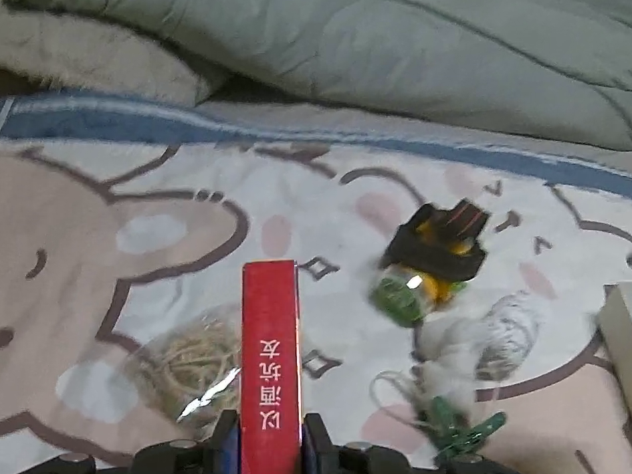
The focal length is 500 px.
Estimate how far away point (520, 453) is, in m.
0.319
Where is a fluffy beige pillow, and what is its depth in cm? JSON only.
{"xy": [26, 53], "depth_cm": 47.8}
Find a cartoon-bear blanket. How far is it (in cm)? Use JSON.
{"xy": [5, 254], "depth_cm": 40.1}
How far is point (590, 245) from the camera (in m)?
0.472
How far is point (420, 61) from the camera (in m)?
0.603
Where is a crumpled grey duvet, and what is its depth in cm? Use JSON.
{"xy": [340, 6], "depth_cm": 60.9}
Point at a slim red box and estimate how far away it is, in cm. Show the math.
Location: (269, 353)
Opposite edges: (239, 398), (300, 398)
Apparent size = 300 − 239 = 61 px
True size ≈ 1.7 cm
Depth = focal length × true size ÷ apparent size = 500 × 1.7 ÷ 61 = 13.9 cm
